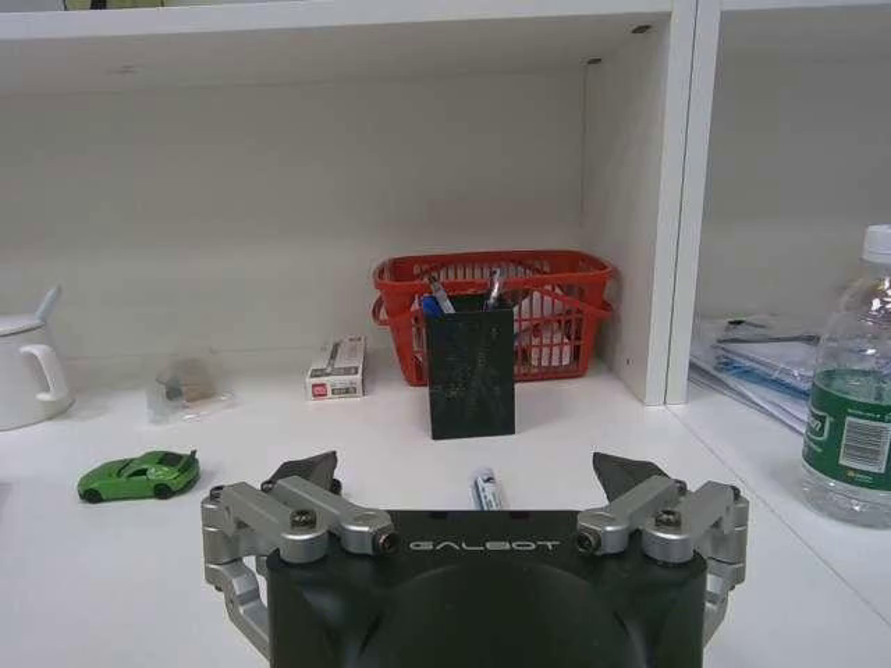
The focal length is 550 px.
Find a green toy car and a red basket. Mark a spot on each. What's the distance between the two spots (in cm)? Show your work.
Green toy car: at (138, 473), depth: about 39.1 cm
Red basket: at (558, 299), depth: about 52.9 cm
Gap across the image: about 36.0 cm
Depth gap = 52.9 - 39.1 = 13.8 cm
Distance = sqrt(gap across the image^2 + depth gap^2) = sqrt(36.0^2 + 13.8^2) = 38.6 cm
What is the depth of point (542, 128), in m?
0.659
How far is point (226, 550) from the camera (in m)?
0.165
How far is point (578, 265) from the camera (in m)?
0.663
